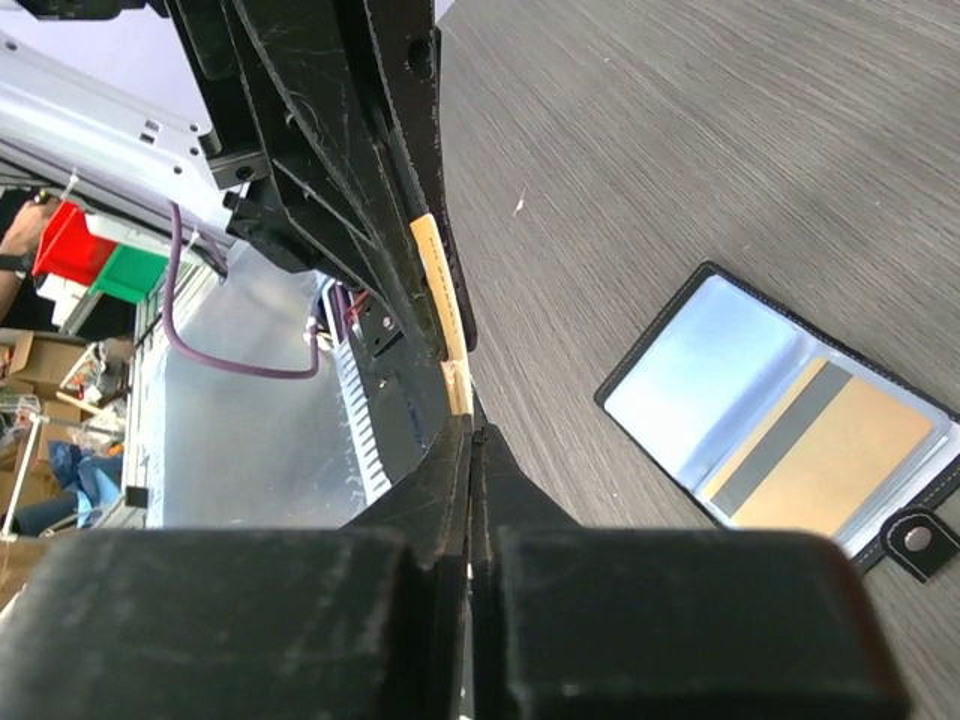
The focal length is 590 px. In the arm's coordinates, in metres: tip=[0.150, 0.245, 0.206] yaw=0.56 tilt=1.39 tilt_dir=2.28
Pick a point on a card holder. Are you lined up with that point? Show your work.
Card holder: pixel (782, 428)
Going straight down, the gripper lands at: (726, 532)
Error right in the image ≈ 0.035 m
Error up in the image ≈ 0.043 m
Image right, in the arm's axes = (cos(yaw), sin(yaw)) = (cos(0.56), sin(0.56)) = (0.847, 0.531)
Image up, in the arm's axes = (-sin(yaw), cos(yaw)) = (-0.531, 0.847)
Move = error right × image right + error up × image up = 0.035 × (0.847, 0.531) + 0.043 × (-0.531, 0.847) = (0.007, 0.055) m
Target = tip + move = (0.150, 0.245) + (0.007, 0.055) = (0.157, 0.300) m
Length of the move = √(0.007² + 0.055²) = 0.055 m
Lined up (within 0.02 m)? 0.055 ≥ 0.02, so no
